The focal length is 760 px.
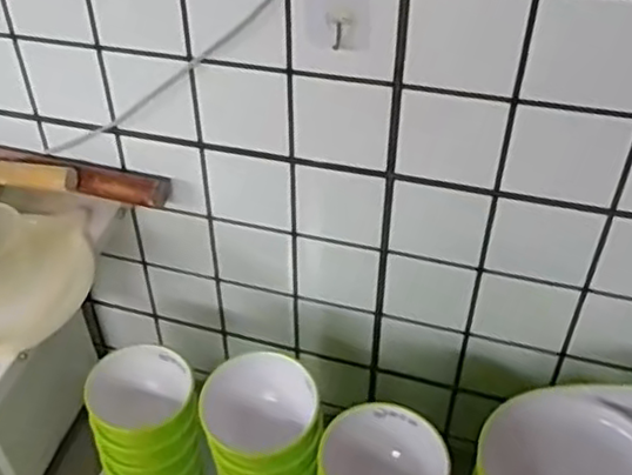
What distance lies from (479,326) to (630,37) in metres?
0.368

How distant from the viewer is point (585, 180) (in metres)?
0.717

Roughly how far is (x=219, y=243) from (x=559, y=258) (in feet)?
1.238

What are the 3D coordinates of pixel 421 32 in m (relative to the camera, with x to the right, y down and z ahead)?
(0.087, -0.175, 0.664)

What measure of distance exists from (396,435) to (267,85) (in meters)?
0.350

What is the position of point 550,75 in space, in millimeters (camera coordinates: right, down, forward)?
(192, -134, 657)

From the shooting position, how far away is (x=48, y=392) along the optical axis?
967 mm

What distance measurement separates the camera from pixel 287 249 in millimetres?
883

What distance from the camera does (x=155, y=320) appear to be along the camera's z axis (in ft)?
3.440

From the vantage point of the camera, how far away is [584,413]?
69.0 centimetres

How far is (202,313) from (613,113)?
0.569m

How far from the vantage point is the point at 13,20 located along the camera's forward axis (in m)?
0.775

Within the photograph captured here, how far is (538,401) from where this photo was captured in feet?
2.283

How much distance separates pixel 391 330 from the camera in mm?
929

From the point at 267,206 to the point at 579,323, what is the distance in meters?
0.354

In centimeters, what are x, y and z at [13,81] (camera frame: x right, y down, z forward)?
(-34.4, -17.6, 83.3)

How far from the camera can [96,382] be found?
0.784 m
